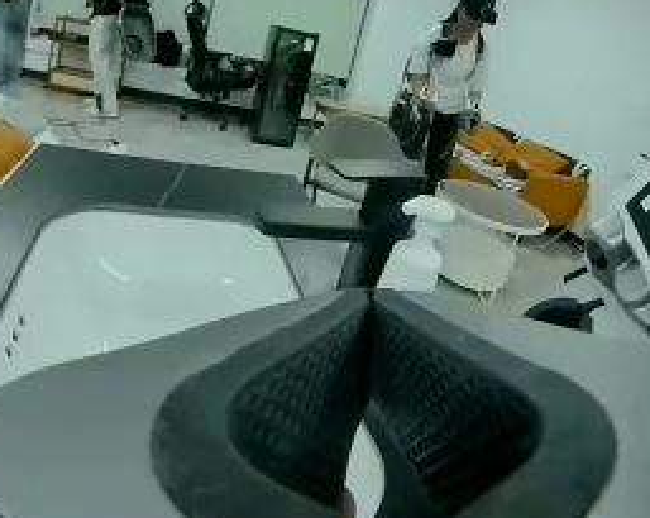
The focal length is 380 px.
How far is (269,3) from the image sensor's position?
345.7 centimetres

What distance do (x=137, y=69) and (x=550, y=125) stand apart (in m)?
4.041

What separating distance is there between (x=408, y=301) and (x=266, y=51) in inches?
139.26

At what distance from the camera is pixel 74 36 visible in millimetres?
3031

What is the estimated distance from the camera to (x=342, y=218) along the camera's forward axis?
0.387 m

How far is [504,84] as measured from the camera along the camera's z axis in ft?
11.148

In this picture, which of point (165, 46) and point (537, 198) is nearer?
point (537, 198)

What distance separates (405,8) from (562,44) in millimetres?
1929

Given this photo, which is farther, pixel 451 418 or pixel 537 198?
pixel 537 198

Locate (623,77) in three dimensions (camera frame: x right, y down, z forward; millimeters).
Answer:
(2388, -1258, 2267)

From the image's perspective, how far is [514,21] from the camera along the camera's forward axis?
3115 millimetres

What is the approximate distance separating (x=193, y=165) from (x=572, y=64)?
3445 mm

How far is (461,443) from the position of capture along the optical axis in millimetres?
82

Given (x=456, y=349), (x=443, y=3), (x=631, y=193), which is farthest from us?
(x=443, y=3)

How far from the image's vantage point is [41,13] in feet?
9.703

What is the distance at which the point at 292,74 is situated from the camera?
3.124 meters

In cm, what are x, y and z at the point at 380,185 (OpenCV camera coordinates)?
(5.4, -7.0, 37.2)

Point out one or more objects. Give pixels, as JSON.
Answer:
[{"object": "hall", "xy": [451, 72]}]
